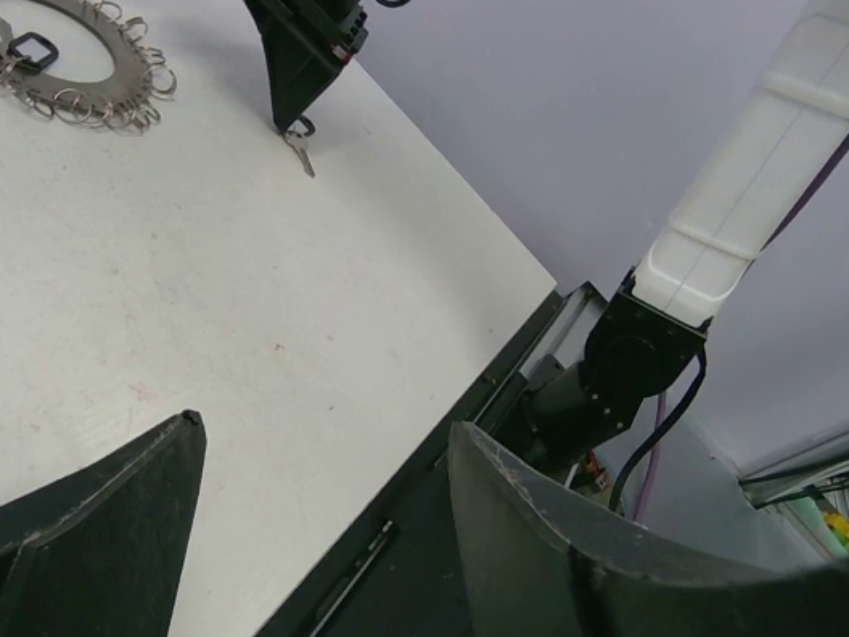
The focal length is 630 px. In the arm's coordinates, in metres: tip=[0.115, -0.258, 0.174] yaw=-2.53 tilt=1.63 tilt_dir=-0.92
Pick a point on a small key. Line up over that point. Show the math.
Small key: at (295, 139)
Where the gripper would land: (94, 632)
Gap right in the picture ≈ 0.049 m
Gap up in the picture ≈ 0.421 m
Picture right, in the arm's axes = (cos(yaw), sin(yaw)) = (cos(-2.53), sin(-2.53)) = (-0.819, -0.574)
Picture up, in the arm's axes = (-sin(yaw), cos(yaw)) = (0.574, -0.819)
Move = gap right × picture right + gap up × picture up = 0.049 × (-0.819, -0.574) + 0.421 × (0.574, -0.819) = (0.202, -0.373) m
New position = tip + move = (0.115, -0.258) + (0.202, -0.373) = (0.317, -0.631) m
Length of the move = √(0.202² + (-0.373)²) = 0.424 m
Lined up before the move (within 0.02 m)? 0.424 ≥ 0.02, so no
